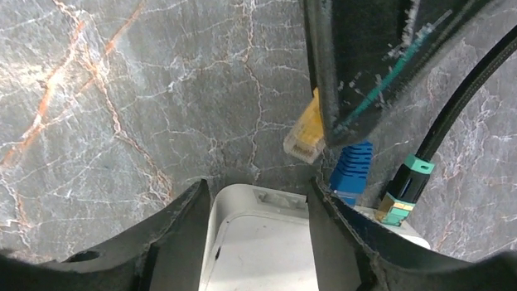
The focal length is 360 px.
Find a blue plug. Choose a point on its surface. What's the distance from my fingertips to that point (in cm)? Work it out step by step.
Where the fingertips would meet: pixel (257, 187), depth ≈ 15.0 cm
Blue plug: pixel (350, 169), depth ≈ 14.6 cm
Forward = object depth - fingertip depth = 14.6 - 15.0 = -0.4 cm
Right of the fingertips ≈ 3.8 cm
Down from the fingertips ≈ -0.8 cm
Total distance = √(forward² + right² + down²) = √((-0.4)² + 3.8² + (-0.8)²) = 3.9 cm
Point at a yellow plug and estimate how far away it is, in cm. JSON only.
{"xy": [304, 133], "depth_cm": 12.2}
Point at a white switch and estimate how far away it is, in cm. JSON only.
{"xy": [259, 270], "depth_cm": 14.9}
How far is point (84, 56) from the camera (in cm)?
12.8
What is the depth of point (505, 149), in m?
0.185
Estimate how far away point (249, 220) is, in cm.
13.9
